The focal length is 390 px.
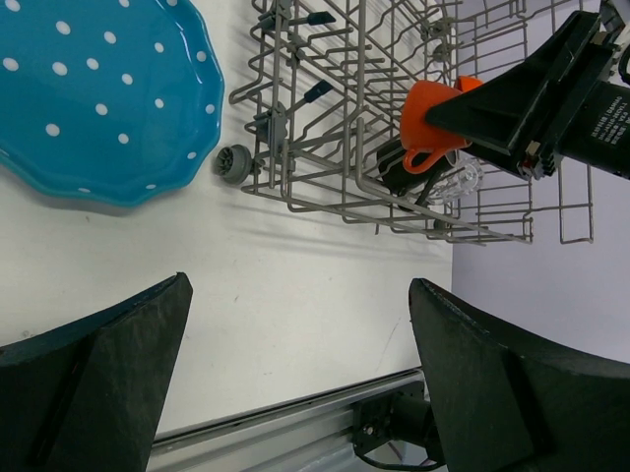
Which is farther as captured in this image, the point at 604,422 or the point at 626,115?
the point at 626,115

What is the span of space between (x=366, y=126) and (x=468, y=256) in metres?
0.425

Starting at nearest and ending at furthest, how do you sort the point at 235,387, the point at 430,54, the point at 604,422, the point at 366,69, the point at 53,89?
the point at 604,422, the point at 53,89, the point at 235,387, the point at 366,69, the point at 430,54

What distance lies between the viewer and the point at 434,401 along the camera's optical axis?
12.0cm

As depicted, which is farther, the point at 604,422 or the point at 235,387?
the point at 235,387

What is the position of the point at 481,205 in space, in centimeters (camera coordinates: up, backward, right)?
(6.9, -79.0, 34.6)

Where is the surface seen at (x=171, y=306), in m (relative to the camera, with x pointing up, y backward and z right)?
(-0.023, -0.131, -0.048)

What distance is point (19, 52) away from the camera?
0.235 m

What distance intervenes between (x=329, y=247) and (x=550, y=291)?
1.594 feet

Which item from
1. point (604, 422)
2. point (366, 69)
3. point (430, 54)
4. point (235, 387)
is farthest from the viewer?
point (430, 54)

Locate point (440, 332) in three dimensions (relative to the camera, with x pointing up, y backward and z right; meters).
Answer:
(-0.028, -0.114, 0.037)

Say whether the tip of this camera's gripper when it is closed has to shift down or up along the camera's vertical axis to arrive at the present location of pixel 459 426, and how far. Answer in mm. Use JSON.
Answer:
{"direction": "down", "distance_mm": 31}

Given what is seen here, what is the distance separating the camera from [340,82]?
1.532 ft

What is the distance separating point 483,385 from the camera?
8.4cm

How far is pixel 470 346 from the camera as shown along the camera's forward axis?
3.62 inches

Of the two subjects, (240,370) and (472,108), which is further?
(240,370)

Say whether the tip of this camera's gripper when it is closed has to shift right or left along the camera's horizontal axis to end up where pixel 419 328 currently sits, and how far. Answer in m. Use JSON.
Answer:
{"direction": "right", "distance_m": 0.043}

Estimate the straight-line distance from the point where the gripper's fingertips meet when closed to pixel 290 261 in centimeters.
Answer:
28.2

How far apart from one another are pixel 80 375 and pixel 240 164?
267 millimetres

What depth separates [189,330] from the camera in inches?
13.11

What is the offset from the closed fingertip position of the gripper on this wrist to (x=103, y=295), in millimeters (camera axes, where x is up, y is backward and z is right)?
(-24, -130, -147)

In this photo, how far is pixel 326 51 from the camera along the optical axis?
0.455m

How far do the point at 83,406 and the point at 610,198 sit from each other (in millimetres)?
824

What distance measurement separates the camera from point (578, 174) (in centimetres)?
70.1

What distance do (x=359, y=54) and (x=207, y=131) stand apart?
0.142 m

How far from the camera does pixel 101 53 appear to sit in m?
0.272

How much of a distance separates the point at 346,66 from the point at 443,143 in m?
0.214
